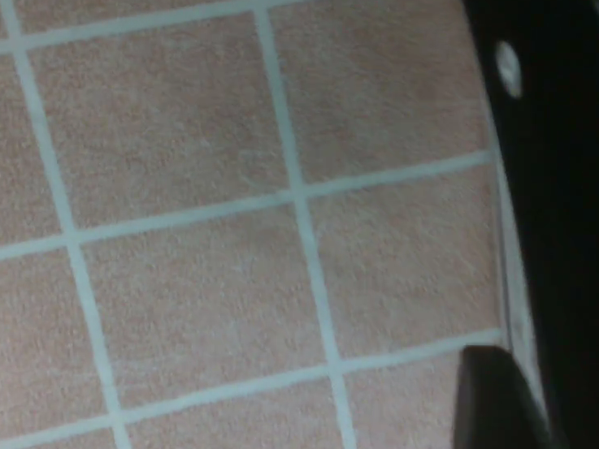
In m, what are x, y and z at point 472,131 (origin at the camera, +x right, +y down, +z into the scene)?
(0.037, -0.020, 0.155)

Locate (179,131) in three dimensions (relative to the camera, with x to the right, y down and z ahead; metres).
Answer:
(-0.024, -0.019, 0.151)

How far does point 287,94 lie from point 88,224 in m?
0.049

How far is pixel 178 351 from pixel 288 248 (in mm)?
32

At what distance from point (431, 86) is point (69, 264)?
0.084m

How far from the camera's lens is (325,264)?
0.516 feet

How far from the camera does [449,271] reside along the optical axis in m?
0.160

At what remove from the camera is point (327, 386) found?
16.1cm

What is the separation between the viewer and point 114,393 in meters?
0.158

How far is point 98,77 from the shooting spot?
14.9 centimetres

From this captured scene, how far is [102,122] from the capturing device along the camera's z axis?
15.0 cm

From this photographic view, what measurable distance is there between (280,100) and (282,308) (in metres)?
0.044

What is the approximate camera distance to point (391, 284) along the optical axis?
0.159 metres

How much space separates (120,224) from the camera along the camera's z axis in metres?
0.153

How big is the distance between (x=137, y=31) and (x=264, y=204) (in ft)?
0.140

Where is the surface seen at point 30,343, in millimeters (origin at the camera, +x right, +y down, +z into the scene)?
(-56, 25, 155)

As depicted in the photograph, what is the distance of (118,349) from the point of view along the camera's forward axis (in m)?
0.156

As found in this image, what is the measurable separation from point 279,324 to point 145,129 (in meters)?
0.050
